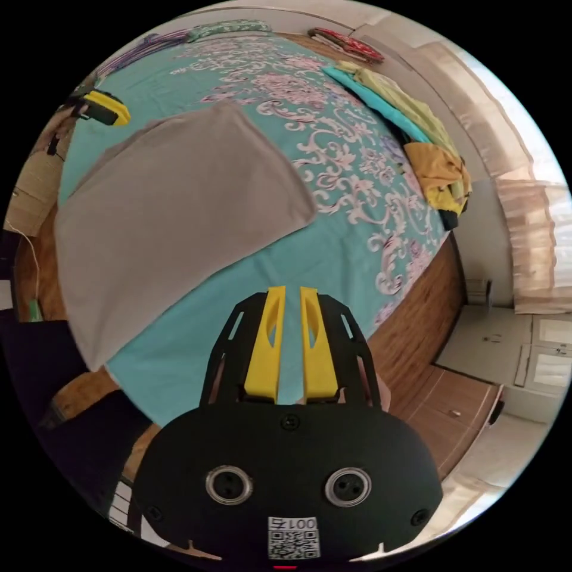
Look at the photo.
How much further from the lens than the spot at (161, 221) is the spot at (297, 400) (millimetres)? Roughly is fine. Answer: 61 millimeters
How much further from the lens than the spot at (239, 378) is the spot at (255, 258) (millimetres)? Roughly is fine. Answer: 163 millimeters
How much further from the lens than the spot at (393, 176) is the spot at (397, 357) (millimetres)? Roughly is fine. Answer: 791 millimeters
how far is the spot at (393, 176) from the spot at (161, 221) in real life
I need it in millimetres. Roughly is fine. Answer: 511 millimeters
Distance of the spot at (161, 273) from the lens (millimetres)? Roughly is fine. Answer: 189 millimeters
